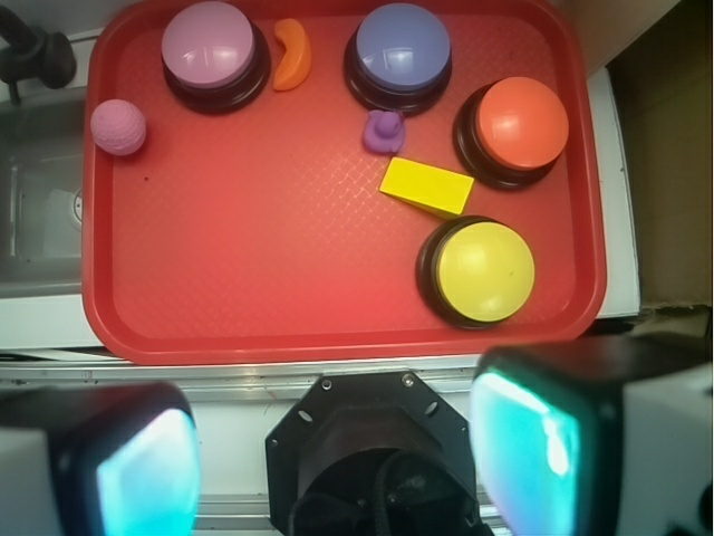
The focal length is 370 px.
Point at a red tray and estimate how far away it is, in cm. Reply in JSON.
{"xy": [334, 324], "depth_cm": 28.6}
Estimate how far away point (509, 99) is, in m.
0.26
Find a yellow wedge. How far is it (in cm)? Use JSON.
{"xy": [427, 185], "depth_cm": 27.7}
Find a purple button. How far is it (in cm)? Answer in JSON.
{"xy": [401, 46], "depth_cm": 26.3}
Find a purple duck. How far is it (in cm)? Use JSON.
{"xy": [384, 130], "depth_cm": 27.1}
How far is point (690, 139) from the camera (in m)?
0.25
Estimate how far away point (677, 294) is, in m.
0.27
